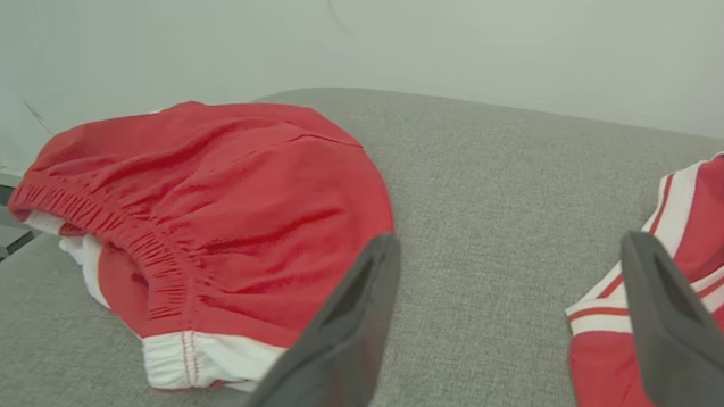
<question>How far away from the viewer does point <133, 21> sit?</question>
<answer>0.77 m</answer>
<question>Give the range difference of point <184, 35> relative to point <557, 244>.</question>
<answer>0.48 m</answer>
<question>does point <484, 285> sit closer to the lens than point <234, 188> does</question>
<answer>Yes</answer>
